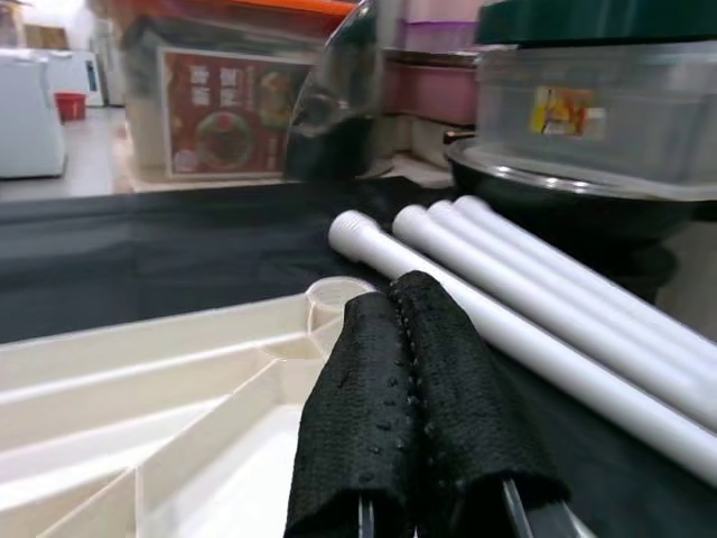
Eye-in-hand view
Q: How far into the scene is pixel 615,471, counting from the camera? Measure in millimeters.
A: Close to 252 mm.
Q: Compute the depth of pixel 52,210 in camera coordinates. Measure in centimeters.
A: Pixel 52,210 sits about 55.4 cm away.
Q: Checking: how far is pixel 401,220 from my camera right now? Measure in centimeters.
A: Roughly 51.8 cm.
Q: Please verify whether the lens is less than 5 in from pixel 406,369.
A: Yes
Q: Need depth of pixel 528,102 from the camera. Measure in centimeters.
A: Somewhere near 60.1 cm.
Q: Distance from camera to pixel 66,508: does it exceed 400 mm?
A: No
